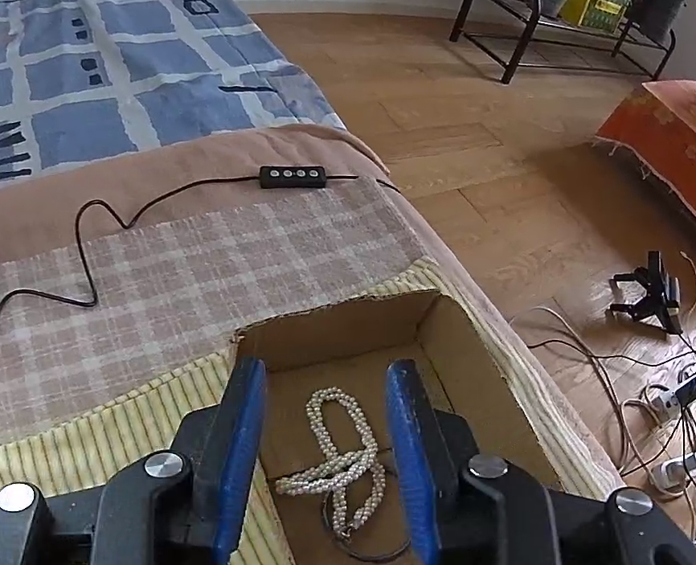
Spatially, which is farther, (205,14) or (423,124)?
(423,124)

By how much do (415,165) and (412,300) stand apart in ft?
2.740

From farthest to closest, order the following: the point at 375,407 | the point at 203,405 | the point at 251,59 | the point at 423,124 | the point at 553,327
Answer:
the point at 423,124 > the point at 553,327 > the point at 251,59 > the point at 375,407 > the point at 203,405

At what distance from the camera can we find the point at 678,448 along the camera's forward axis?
0.785m

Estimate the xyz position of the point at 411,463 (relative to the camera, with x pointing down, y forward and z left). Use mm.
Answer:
(35, 90, -12)

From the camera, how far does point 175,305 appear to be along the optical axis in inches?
14.70

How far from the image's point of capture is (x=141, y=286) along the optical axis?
375 millimetres

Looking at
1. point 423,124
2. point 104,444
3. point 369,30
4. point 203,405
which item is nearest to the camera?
point 104,444

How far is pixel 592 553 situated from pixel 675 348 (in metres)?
1.170

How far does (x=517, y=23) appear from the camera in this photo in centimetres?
198.5

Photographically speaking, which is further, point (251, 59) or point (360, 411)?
point (251, 59)

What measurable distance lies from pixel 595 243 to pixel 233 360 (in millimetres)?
1100

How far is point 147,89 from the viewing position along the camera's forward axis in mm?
568

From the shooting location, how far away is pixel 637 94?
1255 millimetres

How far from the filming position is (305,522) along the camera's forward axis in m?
0.293

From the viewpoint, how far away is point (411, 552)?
0.294 m

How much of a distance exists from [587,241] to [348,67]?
834 millimetres

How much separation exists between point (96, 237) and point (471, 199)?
0.883 m

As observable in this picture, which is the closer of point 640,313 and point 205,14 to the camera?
point 205,14

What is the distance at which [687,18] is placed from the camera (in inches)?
78.45

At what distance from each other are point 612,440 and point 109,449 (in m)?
0.829

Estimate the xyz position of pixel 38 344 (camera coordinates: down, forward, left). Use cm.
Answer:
(5.1, 31.8, 23.0)

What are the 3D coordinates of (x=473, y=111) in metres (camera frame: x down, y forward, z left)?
(-0.504, 1.383, -0.380)
